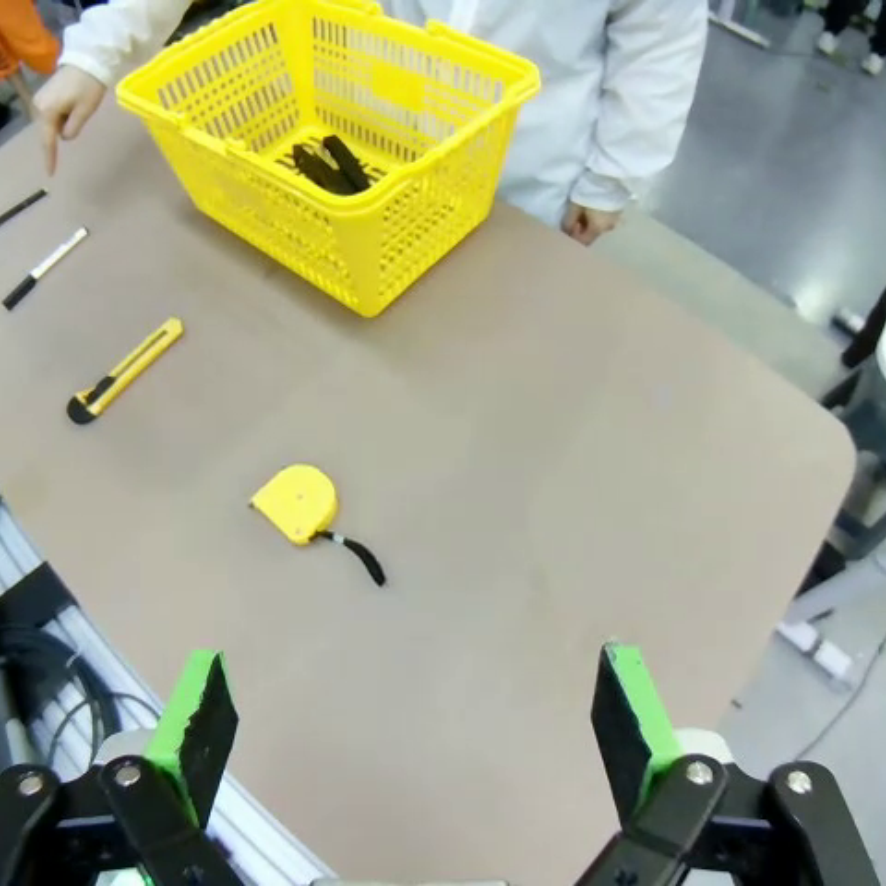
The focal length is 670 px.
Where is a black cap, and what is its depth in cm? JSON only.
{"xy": [23, 292], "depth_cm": 68.2}
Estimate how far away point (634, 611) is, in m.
0.504
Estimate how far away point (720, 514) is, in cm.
53.5
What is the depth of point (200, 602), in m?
0.522
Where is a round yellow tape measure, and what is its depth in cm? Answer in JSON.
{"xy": [294, 502], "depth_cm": 53.3}
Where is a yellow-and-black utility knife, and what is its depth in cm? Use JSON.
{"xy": [124, 368], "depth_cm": 61.6}
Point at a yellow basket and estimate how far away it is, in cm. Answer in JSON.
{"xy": [323, 139], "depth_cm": 70.6}
